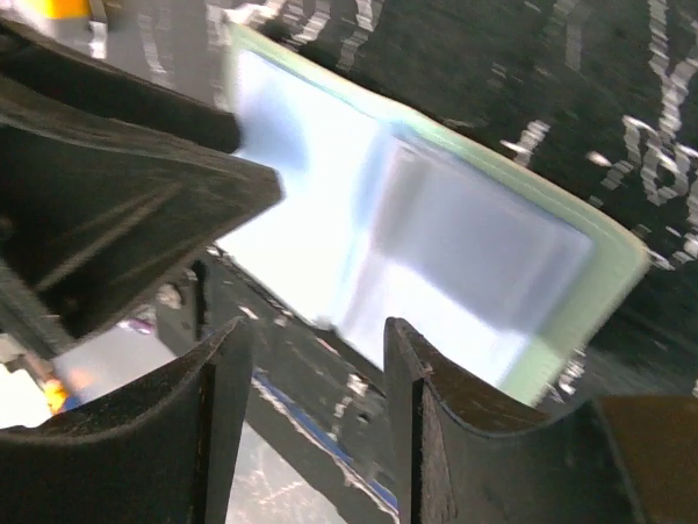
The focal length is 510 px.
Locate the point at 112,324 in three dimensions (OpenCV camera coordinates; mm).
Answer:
(-70, 18, 146)

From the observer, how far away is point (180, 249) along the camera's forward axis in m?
0.157

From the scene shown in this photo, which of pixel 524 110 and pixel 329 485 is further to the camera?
pixel 329 485

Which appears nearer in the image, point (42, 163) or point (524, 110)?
point (42, 163)

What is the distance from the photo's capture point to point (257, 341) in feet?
0.983

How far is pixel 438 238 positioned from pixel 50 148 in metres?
0.118

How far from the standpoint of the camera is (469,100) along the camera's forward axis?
15.0 centimetres

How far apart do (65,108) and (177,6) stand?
135mm

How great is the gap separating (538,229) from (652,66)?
0.166 ft

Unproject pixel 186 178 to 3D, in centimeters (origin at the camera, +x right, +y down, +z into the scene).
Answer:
(-4.7, -2.4, 14.6)

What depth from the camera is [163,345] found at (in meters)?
0.398

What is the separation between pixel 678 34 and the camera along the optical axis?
11.2cm

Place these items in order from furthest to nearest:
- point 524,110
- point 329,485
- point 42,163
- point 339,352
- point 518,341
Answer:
point 329,485, point 339,352, point 518,341, point 524,110, point 42,163

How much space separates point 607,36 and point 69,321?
0.155 metres

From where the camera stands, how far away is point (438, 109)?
15.8 centimetres

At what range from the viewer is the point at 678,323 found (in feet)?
0.445

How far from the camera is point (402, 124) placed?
16.8cm

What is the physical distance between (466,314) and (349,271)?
2.21 inches

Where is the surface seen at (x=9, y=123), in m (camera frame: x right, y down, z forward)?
(-0.071, -0.029, 0.103)

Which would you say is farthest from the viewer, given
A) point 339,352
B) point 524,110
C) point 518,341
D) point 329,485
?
point 329,485

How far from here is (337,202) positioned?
20.1 cm

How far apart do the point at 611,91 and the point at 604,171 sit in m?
0.020

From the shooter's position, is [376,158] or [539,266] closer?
[539,266]
